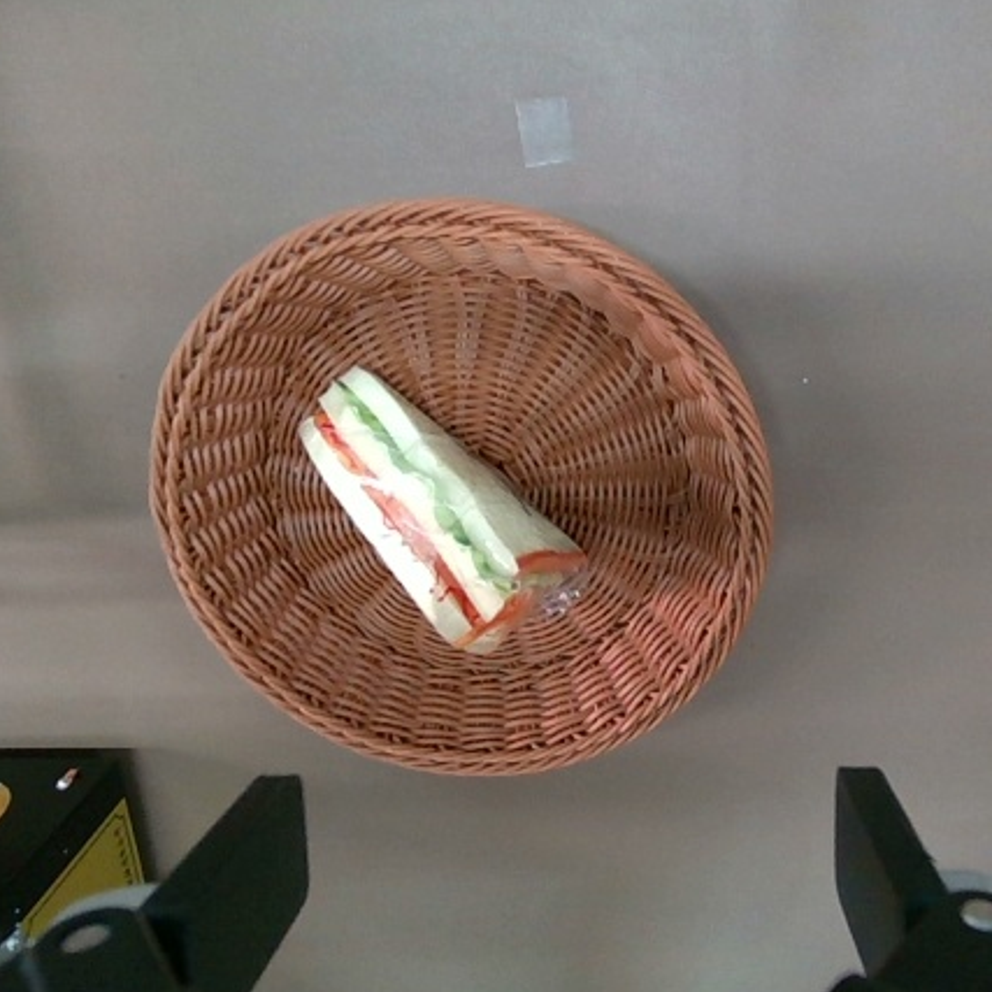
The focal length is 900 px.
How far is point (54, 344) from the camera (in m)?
0.465
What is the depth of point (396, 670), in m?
0.497
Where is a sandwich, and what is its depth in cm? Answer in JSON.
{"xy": [444, 507], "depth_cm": 38.6}
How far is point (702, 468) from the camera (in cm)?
44.6
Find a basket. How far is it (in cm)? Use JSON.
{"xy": [254, 605], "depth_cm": 46.6}
